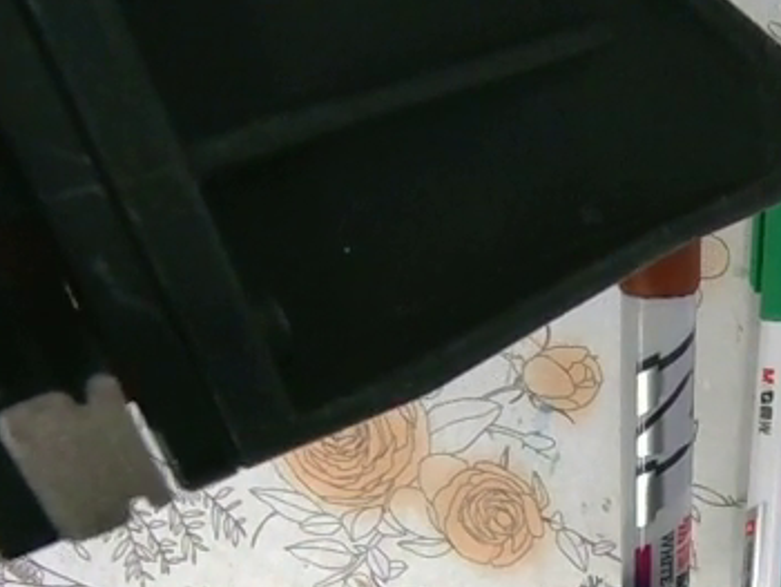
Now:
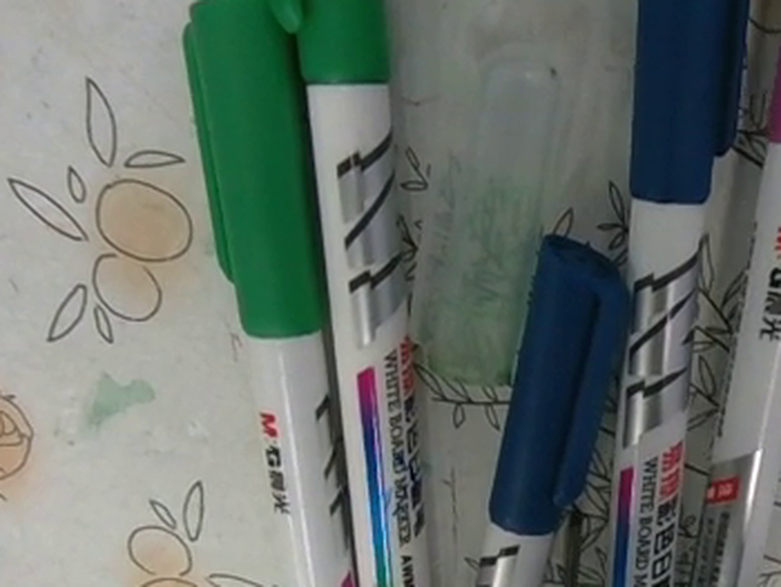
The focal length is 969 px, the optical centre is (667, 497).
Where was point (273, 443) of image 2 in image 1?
[769, 387]
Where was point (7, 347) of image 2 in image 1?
[603, 324]
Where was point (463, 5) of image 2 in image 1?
out of view
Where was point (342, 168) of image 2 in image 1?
out of view
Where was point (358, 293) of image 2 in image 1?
out of view
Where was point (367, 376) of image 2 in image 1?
out of view
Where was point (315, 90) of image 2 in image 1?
out of view
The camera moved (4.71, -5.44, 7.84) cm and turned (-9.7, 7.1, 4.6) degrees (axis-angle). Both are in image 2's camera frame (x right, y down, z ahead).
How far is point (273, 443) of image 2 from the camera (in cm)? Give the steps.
Match in image 1: (769, 387)
Lens distortion: small
With the camera's turn undone = (769, 387) rotated by (9.7, -7.1, -4.6) degrees = (634, 214)
Disparity in x = 634 - 273 = 361 px
Pixels from centre = 634 - 667 = -33 px
Depth = (focal length * move right - pixels from centre * move ahead) / disparity = (969 * 4.71 - (-33) * 7.84) / 361 = (4563.99 - (-258.72)) / 361 = 4822.71 / 361 = 13.4 cm
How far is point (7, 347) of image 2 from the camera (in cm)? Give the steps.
Match in image 1: (603, 324)
Lens distortion: too large to triangulate
Depth ~ 13.7 cm
